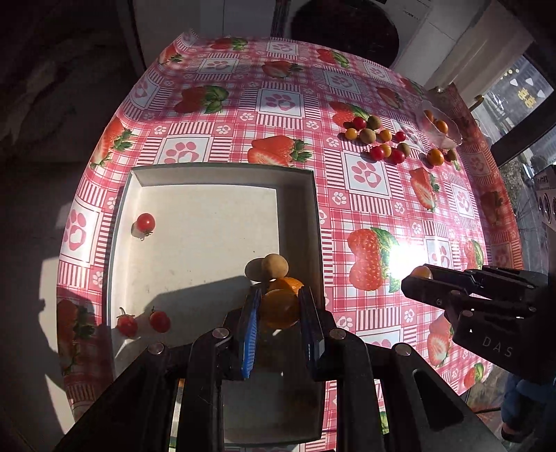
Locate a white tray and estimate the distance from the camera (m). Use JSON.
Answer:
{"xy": [222, 167], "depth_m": 0.218}

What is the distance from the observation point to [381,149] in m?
0.282

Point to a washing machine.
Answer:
(347, 32)

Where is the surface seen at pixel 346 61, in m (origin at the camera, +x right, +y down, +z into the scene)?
(0.172, -0.452, 0.397)

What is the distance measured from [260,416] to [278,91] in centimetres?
46.9

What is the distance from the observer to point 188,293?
202 mm

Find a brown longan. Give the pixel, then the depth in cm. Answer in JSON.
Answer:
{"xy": [275, 266], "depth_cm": 20.4}

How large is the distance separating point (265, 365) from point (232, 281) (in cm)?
9.6

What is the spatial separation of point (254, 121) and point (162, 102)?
0.558 ft

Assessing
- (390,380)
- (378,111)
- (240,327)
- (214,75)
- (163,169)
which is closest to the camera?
(390,380)

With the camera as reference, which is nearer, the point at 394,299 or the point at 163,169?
the point at 163,169

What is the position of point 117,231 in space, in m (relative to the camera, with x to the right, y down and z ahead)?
(-0.173, -0.006, 0.181)

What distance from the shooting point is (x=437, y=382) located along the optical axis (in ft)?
0.146

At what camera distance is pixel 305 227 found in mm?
236

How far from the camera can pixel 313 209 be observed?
221 mm

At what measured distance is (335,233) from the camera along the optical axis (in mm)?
250

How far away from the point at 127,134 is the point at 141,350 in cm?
28.8

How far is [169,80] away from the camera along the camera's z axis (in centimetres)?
28.3

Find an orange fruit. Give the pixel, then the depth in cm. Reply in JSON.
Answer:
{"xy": [279, 309], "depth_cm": 11.5}

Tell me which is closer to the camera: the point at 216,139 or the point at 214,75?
the point at 216,139

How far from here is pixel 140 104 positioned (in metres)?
0.244
